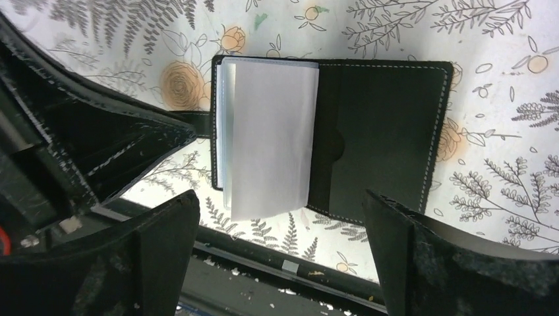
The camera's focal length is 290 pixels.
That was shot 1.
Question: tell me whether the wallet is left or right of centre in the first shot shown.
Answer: Right.

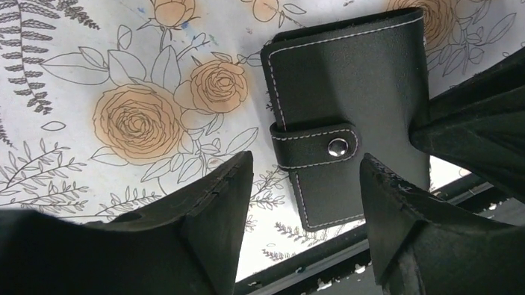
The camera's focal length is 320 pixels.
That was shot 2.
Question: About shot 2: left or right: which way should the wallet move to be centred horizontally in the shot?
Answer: Left.

